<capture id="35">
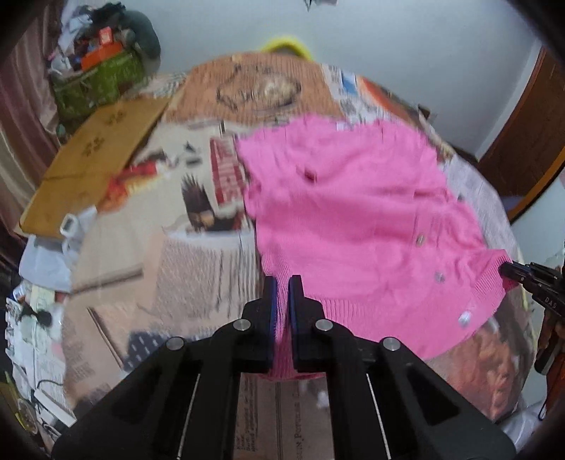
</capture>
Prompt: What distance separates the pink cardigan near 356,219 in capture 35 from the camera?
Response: 0.208 meters

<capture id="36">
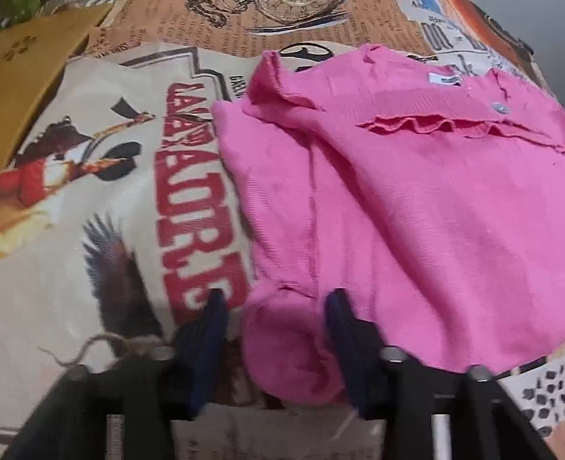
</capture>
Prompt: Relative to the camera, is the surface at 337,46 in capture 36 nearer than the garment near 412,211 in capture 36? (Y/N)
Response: N

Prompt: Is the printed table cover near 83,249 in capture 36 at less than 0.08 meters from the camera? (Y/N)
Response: N

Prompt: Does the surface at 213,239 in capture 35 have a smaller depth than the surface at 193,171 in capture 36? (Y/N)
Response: N

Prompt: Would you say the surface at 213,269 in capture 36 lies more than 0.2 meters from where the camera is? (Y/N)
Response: N

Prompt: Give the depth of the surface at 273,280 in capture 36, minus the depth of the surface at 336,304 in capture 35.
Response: -0.038 meters

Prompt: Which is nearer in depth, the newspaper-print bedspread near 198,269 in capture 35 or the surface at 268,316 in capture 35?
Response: the surface at 268,316 in capture 35

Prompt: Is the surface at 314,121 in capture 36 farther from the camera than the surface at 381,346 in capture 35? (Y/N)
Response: Y

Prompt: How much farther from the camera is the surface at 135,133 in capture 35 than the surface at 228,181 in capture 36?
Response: 0.263 meters

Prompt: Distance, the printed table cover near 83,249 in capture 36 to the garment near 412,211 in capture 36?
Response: 0.161 meters

